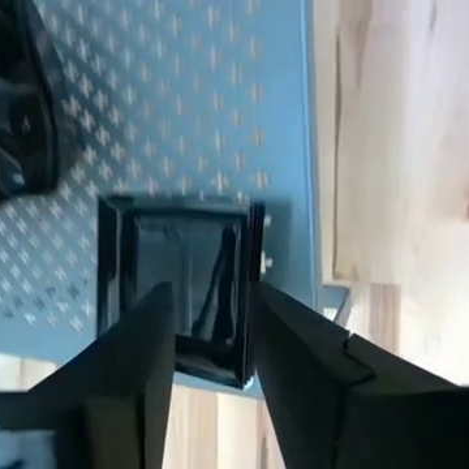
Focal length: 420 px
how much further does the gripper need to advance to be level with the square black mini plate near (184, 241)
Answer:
Close to 59 millimeters.
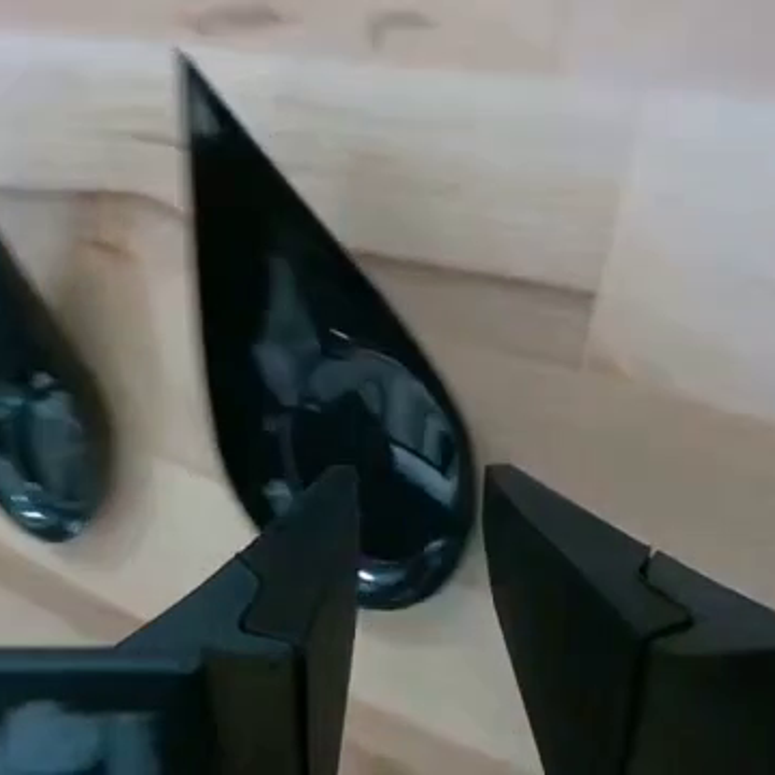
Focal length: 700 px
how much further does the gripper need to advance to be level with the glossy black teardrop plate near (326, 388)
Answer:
Close to 17 millimeters.
